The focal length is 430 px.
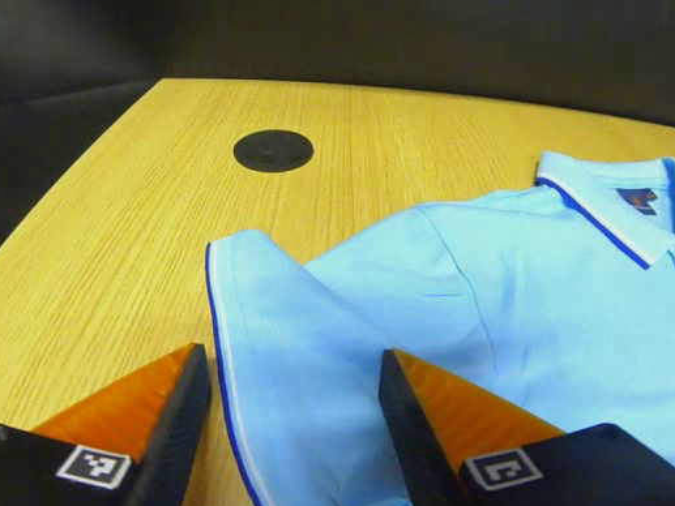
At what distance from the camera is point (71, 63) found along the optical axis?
28.6 cm

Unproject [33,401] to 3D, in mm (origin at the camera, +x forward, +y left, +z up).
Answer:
(122, 114, -73)

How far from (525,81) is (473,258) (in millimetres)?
258

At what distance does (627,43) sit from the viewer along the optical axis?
289 millimetres

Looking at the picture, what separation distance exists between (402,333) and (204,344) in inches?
3.11

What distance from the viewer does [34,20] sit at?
24.2 centimetres

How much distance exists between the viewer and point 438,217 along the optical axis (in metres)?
0.219

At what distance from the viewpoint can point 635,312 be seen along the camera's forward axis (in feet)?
0.587

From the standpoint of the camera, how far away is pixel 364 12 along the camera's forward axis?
289 millimetres

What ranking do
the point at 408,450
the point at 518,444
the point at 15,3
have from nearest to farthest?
the point at 518,444 → the point at 408,450 → the point at 15,3

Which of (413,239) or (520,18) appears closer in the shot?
(413,239)

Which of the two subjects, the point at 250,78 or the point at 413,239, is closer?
the point at 413,239

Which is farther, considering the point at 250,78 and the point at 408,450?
the point at 250,78

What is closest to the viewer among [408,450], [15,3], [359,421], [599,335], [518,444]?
[518,444]

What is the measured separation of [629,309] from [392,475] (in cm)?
15.3

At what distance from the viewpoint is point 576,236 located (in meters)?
0.219

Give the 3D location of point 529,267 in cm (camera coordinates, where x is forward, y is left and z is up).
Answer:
(20.1, -9.9, -1.2)

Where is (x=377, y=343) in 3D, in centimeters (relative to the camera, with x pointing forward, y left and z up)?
(16.0, -1.6, -4.1)

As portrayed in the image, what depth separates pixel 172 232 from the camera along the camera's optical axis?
198 mm

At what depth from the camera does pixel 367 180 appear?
0.804 feet

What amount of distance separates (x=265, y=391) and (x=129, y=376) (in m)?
0.046

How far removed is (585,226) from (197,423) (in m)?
0.236

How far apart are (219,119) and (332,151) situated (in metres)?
0.095
